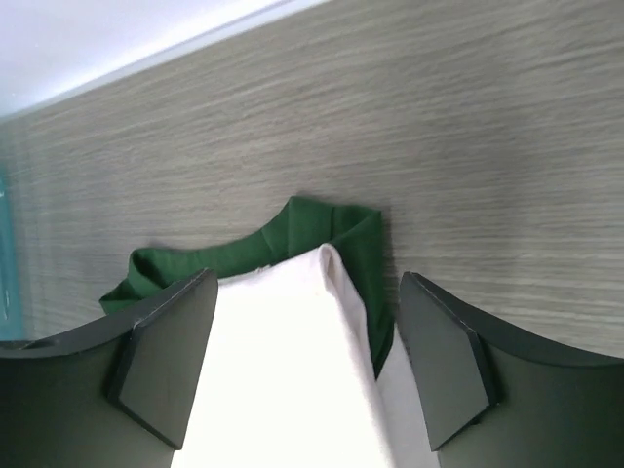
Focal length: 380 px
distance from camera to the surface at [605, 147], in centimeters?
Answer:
15.2 centimeters.
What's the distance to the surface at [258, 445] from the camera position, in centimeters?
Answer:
22.3 centimeters.
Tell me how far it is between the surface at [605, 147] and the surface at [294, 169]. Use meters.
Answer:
0.153 meters.
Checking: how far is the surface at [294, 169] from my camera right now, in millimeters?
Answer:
234 millimeters.
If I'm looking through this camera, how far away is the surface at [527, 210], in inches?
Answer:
6.6 inches.
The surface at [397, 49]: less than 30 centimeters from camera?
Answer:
Yes.
